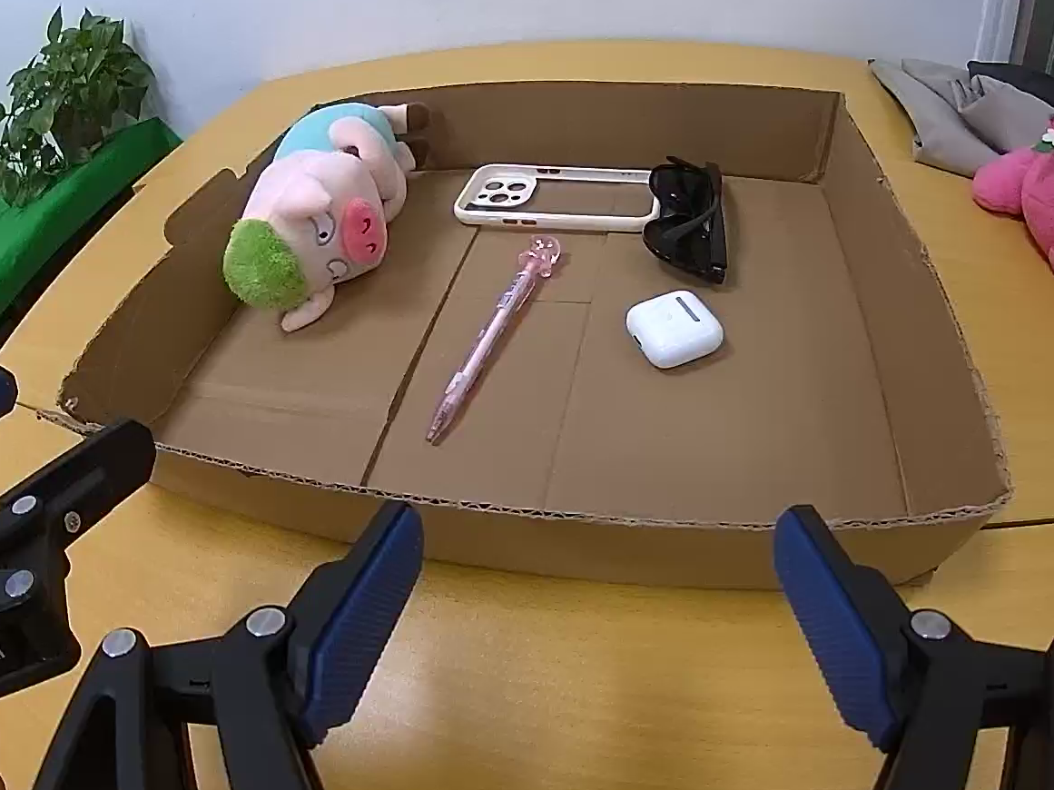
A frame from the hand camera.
the white earbud case grip opening = 0.044 m.
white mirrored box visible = No.
